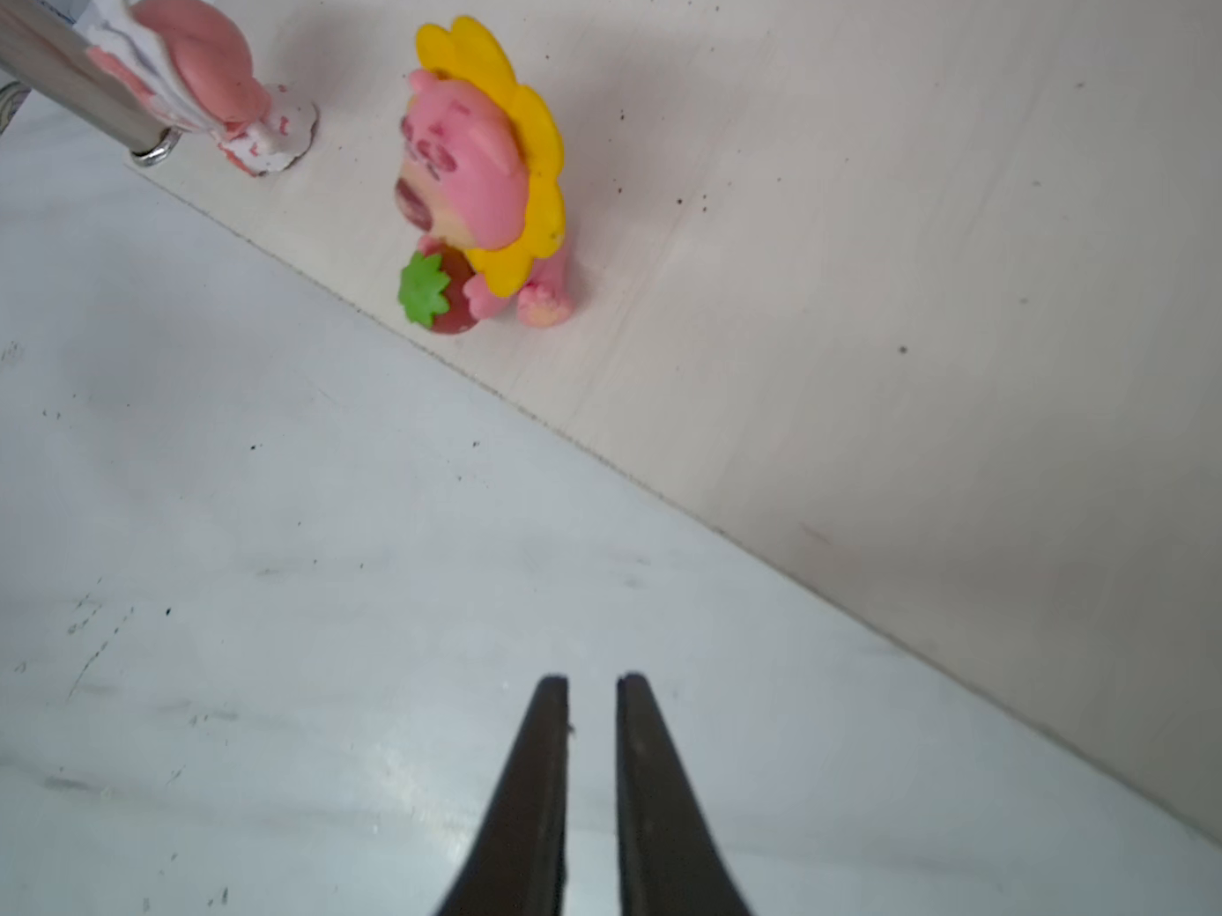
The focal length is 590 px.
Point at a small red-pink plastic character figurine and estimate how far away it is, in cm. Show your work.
Location: (164, 42)
Opposite edges: (158, 117), (236, 28)
Size in pixels = √((236 - 158)² + (117 - 28)²) = 118 px
Real size ≈ 3.7 cm
Distance from the camera = focal length × real size / size in pixels = 590 × 3.7 / 118 = 18.5 cm
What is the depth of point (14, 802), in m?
0.268
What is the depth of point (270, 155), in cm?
20.9
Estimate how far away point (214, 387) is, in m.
0.297
